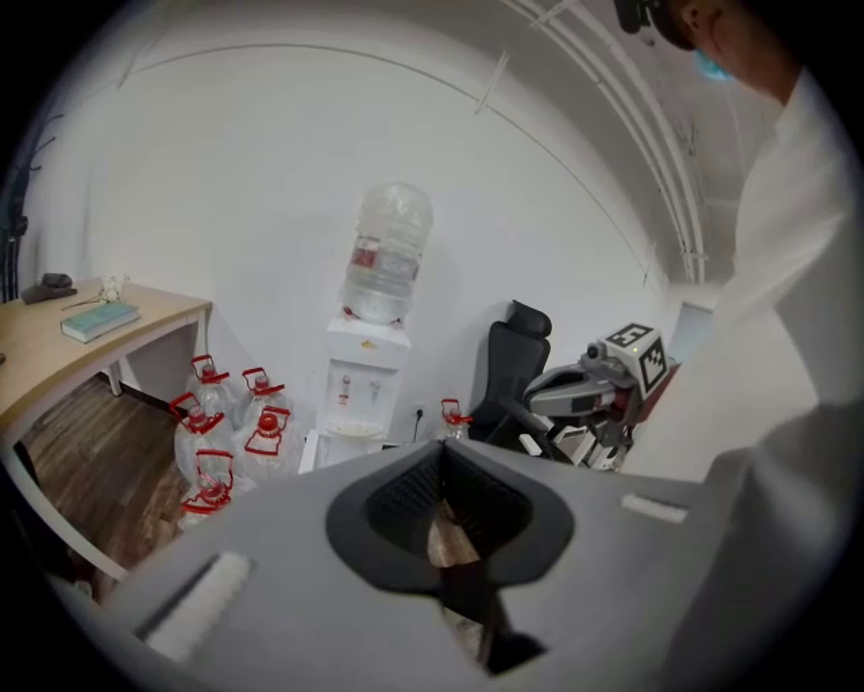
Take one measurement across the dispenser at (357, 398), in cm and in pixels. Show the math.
Real size ≈ 27.6 cm
Edges: (324, 392), (395, 405)
Apparent size = √((395 - 324)² + (405 - 392)²) = 72 px
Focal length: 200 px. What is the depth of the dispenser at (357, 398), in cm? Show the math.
Distance = focal length · real size / apparent size = 200 · 27.6 / 72 = 76.7 cm
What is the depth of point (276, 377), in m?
0.835
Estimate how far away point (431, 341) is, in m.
1.066
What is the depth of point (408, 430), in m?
1.214
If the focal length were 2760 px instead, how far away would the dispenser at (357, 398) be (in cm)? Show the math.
Distance = focal length · real size / apparent size = 2760 · 27.6 / 72 = 1058.0 cm
